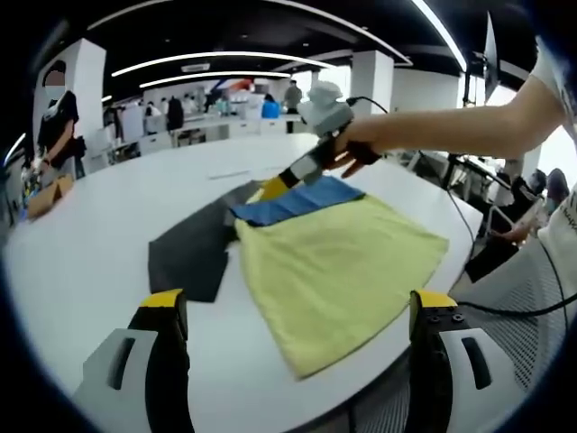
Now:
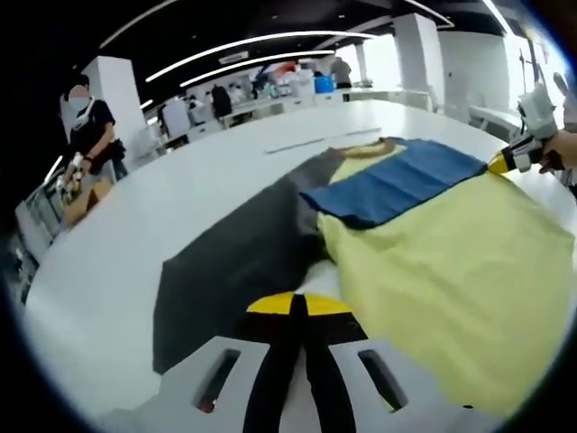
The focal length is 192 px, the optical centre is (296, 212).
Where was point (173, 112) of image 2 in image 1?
[131, 117]
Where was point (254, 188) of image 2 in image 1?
[201, 202]
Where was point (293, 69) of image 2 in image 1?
[247, 88]
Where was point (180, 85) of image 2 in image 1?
[140, 85]
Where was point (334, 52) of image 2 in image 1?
[290, 76]
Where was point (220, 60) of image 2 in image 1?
[182, 68]
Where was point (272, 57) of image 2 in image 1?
[231, 72]
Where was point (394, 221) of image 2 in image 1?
[275, 224]
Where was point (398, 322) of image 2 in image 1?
[267, 266]
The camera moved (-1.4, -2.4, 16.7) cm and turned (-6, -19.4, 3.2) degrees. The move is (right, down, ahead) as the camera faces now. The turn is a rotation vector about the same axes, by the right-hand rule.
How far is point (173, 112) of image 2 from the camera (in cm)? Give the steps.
Same point in image 1: (131, 117)
Lens distortion: too large to triangulate
Estimated depth ≈ 154.7 cm
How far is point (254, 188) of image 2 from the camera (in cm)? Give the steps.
Same point in image 1: (201, 202)
Lens distortion: too large to triangulate
Estimated depth ≈ 27.9 cm
